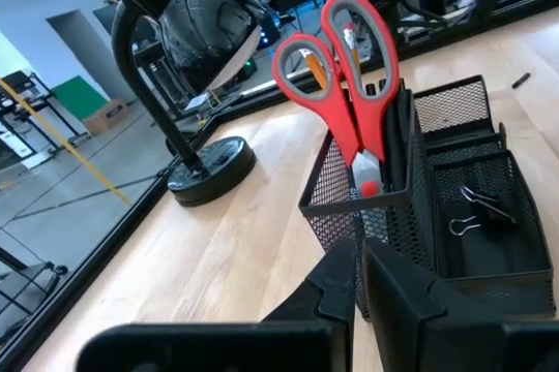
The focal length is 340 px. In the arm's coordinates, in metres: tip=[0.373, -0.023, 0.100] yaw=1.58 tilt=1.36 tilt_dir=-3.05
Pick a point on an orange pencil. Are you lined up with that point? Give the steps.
Orange pencil: at (317, 71)
Where the gripper would land, going straight down: below the picture
Offset right in the picture ≈ -0.007 m
Offset up in the picture ≈ 0.151 m
Picture right, in the arm's axes = (cos(yaw), sin(yaw)) = (cos(1.58), sin(1.58)) = (-0.009, 1.000)
Picture up, in the arm's axes = (-sin(yaw), cos(yaw)) = (-1.000, -0.009)
Move = offset right * picture right + offset up * picture up = -0.007 * (-0.009, 1.000) + 0.151 * (-1.000, -0.009) = (-0.151, -0.008) m
Goal = tip + move = (0.373, -0.023) + (-0.151, -0.008) = (0.222, -0.031) m
Length of the move = sqrt((-0.151)^2 + (-0.008)^2) = 0.151 m
Lined up (within 0.02 m)? 0.151 >= 0.02, so no
